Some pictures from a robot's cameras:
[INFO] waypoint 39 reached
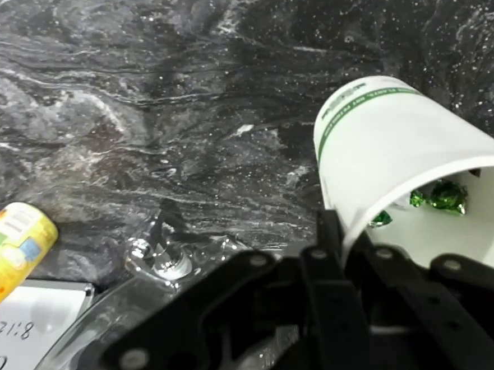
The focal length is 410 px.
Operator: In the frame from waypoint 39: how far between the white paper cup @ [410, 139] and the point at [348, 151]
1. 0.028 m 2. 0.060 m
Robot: 1
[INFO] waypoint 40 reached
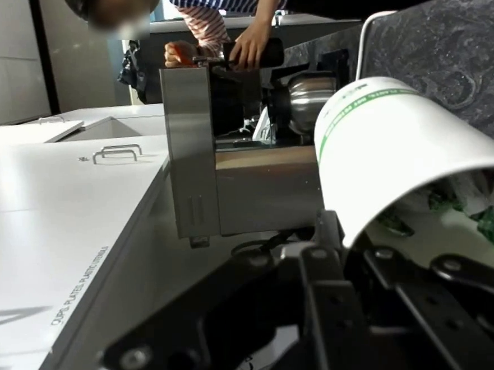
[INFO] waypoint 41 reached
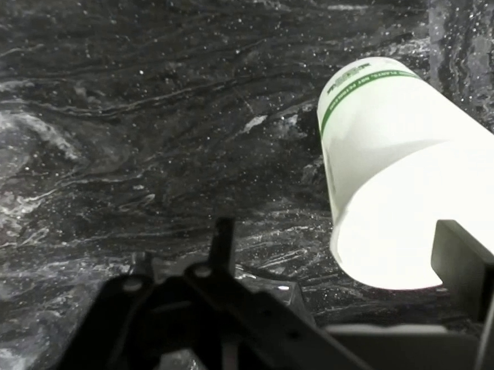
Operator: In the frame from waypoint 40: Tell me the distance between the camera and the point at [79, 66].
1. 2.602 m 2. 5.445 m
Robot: 1
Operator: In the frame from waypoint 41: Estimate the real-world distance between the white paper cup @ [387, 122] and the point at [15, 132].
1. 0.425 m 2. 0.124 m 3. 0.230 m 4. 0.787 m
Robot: 3
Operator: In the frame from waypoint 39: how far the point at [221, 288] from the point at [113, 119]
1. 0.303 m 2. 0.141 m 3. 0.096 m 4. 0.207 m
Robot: 1
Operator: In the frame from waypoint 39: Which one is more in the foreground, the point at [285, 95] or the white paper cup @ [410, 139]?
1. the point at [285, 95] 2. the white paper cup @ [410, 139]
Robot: 2
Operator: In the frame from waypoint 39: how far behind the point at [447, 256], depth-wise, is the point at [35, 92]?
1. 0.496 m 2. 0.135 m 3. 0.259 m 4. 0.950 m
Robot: 3
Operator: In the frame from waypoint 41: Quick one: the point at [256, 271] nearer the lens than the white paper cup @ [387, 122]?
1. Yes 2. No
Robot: 2
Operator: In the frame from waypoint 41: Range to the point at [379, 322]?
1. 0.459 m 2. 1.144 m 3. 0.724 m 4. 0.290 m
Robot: 1
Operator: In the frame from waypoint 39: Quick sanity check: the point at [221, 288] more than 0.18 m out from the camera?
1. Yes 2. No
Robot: 2
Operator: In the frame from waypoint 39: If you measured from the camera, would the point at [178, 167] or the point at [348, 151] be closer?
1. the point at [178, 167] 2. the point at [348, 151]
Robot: 2
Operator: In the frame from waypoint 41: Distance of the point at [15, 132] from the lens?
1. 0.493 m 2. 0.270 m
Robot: 2
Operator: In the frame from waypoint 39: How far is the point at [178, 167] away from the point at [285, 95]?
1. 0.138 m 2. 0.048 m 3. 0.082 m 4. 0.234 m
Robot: 1
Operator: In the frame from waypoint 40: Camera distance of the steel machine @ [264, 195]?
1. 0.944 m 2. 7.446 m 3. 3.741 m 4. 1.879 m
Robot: 1
